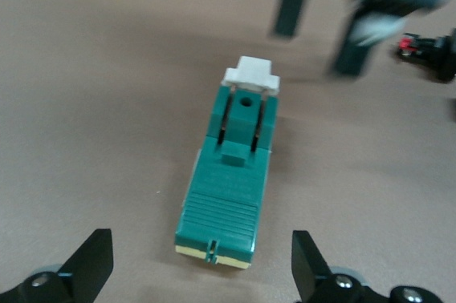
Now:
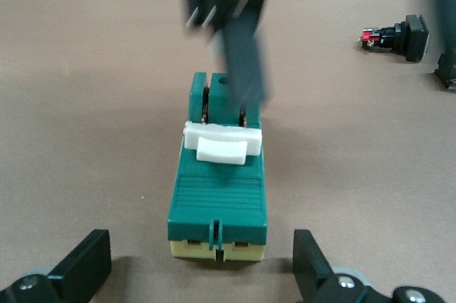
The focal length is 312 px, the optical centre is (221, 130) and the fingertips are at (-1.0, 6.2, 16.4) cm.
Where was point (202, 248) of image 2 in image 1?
[201, 253]
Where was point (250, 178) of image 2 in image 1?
[248, 204]
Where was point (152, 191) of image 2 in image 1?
[168, 187]
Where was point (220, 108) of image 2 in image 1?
[237, 127]
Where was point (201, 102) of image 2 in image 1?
[220, 120]
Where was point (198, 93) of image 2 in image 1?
[219, 113]
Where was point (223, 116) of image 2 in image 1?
[239, 134]
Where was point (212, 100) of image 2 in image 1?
[230, 120]
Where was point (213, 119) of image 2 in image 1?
[229, 136]
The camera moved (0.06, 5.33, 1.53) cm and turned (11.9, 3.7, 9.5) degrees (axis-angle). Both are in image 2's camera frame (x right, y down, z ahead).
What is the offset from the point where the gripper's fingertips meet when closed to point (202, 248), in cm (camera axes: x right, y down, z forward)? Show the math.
Same point in image 1: (201, 253)
Lens distortion: small
Corrected for the turn = (201, 253) rotated by (-11.9, -3.7, -9.5) degrees = (206, 340)
Shift in y = 340 - 248 = 92 px
Pixels from centre = 340 - 130 = 210 px
Depth = (focal length · move down - pixels from centre · move ahead) / shift = (312 · 5.33 - 210 · 1.53) / 92 = (1662.96 - 321.3) / 92 = 1341.66 / 92 = 14.6 cm
Right of the camera = (x - centre x) · depth / focal length = (202 - 221) · 14.6 / 312 = -0.9 cm
Down from the camera = (y - centre y) · depth / focal length = (248 - 130) · 14.6 / 312 = 5.5 cm
Offset = (right, down, depth) - fingertips = (-0.9, 5.5, 14.6) - (-1.0, 6.2, 16.4) = (0.1, -0.7, -1.8) cm
If I closed now, would that point be between the fingertips? yes
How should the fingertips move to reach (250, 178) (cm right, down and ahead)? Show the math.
Same point in image 1: (248, 204)
Lens distortion: small
Corrected for the turn = (248, 204) rotated by (-11.9, -3.7, -9.5) degrees = (247, 272)
Shift in y = 272 - 178 = 94 px
Pixels from centre = 272 - 130 = 142 px
Depth = (focal length · move down - pixels from centre · move ahead) / shift = (312 · 5.33 - 142 · 1.53) / 94 = (1662.96 - 217.26) / 94 = 1445.7 / 94 = 15.4 cm
Right of the camera = (x - centre x) · depth / focal length = (250 - 221) · 15.4 / 312 = 1.4 cm
Down from the camera = (y - centre y) · depth / focal length = (178 - 130) · 15.4 / 312 = 2.4 cm
Offset = (right, down, depth) - fingertips = (1.4, 2.4, 15.4) - (-1.0, 6.2, 16.4) = (2.4, -3.8, -1.0) cm
If I closed now, would that point be between the fingertips? no
